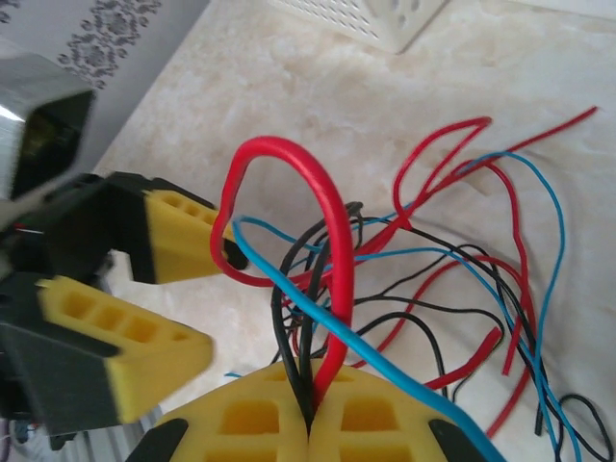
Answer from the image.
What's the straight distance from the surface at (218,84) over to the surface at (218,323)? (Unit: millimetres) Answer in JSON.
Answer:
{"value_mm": 296}
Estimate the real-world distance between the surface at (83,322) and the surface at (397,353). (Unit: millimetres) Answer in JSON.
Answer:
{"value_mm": 157}
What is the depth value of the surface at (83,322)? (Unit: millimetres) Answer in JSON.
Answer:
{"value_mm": 128}
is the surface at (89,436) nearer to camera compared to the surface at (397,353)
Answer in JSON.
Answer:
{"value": false}
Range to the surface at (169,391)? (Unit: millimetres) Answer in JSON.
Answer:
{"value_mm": 141}
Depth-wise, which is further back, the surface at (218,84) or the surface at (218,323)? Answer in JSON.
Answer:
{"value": "surface at (218,84)"}
